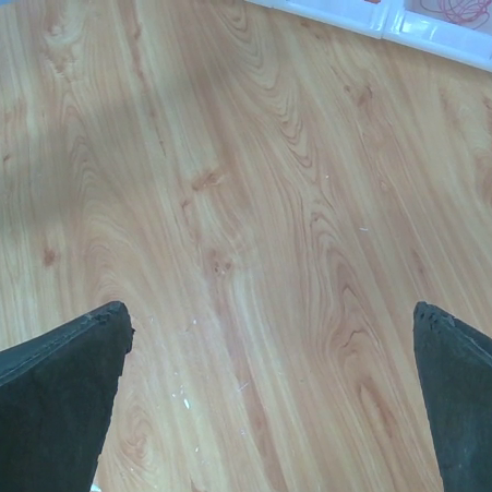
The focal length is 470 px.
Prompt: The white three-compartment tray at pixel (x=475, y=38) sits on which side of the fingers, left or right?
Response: right

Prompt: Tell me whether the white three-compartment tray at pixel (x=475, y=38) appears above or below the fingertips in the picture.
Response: above

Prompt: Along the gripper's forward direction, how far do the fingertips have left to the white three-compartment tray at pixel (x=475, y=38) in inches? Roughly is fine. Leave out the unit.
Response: 14

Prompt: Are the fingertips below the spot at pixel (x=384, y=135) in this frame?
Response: yes

